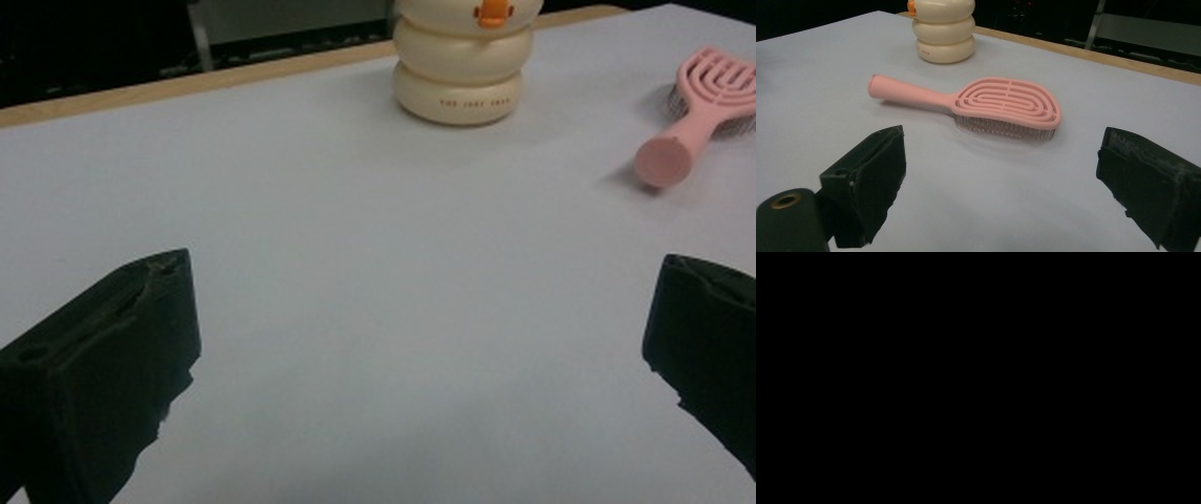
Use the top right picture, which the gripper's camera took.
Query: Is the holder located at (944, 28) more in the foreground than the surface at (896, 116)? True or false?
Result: false
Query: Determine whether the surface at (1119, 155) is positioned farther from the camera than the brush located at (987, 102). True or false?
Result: false
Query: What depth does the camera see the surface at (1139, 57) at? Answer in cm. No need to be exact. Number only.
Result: 178
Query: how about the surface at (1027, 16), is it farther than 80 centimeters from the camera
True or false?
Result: true
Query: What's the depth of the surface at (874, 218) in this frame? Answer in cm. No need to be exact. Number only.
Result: 7
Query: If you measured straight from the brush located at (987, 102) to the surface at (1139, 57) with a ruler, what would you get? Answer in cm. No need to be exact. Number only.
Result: 205
